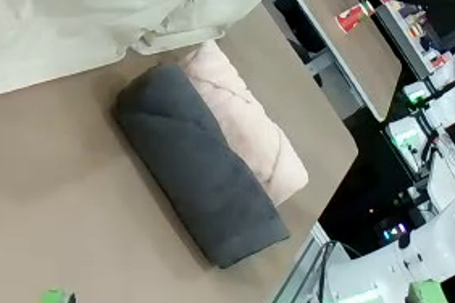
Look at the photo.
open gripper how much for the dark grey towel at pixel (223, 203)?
3.0 inches.

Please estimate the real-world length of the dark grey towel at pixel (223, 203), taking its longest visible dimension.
8.0 inches.

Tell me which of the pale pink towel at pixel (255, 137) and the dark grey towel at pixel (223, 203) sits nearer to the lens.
The dark grey towel.

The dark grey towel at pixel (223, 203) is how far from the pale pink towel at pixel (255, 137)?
6.2 inches.

